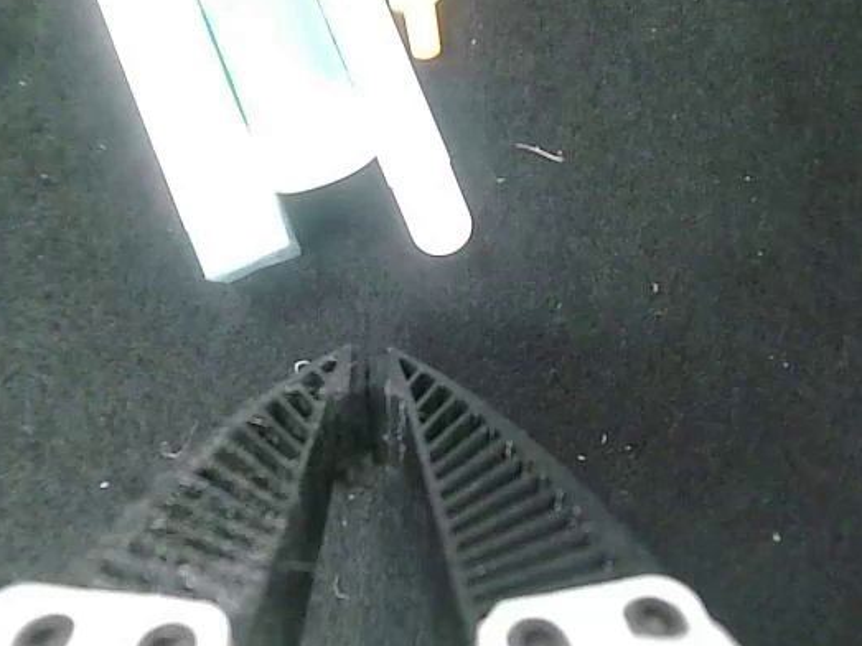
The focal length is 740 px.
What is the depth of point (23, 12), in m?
0.16
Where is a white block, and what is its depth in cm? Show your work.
Position in the image: (183, 119)
Endpoints: (145, 126), (232, 90)
Span in pixels = √((232 - 145)² + (126 - 90)²) = 94 px
Physical span ≈ 1.8 cm
Distance from the camera = focal length · physical span / span in pixels = 740 · 1.8 / 94 = 14.2 cm
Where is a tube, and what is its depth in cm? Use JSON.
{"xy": [257, 51], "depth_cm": 15.1}
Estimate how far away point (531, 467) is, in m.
0.10
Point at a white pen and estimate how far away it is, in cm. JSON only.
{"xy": [389, 134], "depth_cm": 14.8}
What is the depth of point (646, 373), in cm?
15.9
